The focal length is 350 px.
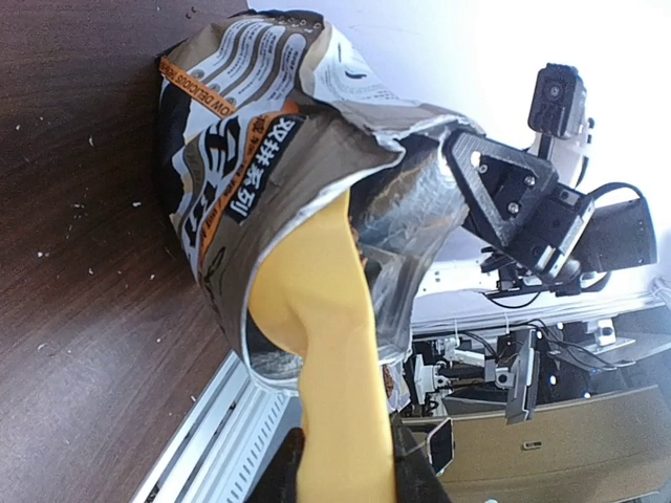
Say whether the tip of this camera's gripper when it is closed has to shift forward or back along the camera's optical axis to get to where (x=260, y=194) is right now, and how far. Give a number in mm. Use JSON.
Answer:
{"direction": "forward", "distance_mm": 57}

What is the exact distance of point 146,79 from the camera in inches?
11.00

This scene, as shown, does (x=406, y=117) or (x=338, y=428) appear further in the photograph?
(x=406, y=117)

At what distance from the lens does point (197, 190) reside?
204 millimetres

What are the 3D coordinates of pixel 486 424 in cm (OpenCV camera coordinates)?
(116.4, 133.2, 252.5)

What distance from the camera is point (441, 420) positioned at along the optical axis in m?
0.68

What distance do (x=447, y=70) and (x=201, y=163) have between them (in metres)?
0.50

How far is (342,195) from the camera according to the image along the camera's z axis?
0.13 meters

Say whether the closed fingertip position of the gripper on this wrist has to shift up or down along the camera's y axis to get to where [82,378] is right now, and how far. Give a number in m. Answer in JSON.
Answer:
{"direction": "down", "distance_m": 0.030}

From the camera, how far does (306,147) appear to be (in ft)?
0.47

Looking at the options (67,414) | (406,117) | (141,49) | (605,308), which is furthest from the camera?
(605,308)

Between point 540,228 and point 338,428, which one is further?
point 540,228

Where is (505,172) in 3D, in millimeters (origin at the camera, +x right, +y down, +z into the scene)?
(107, -59, 212)

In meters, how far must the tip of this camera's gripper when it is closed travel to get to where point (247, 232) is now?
0.09

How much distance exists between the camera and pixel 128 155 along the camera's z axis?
0.26 m

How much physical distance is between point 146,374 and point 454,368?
4.156ft

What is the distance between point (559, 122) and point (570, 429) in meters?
2.89

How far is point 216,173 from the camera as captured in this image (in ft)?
0.61

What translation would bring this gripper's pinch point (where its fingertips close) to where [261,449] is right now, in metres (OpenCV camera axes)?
(-0.100, 0.170, 0.280)

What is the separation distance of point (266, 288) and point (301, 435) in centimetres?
5.3

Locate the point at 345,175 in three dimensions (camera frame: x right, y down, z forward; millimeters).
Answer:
(0, -33, 130)

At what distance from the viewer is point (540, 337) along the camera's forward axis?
66.4 centimetres

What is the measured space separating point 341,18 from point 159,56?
359 mm

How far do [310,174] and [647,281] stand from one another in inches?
32.86

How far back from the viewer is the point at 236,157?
6.75 inches

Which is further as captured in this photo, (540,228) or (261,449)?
(261,449)

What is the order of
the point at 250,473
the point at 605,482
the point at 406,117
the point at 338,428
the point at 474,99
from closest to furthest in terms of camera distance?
1. the point at 338,428
2. the point at 406,117
3. the point at 250,473
4. the point at 474,99
5. the point at 605,482
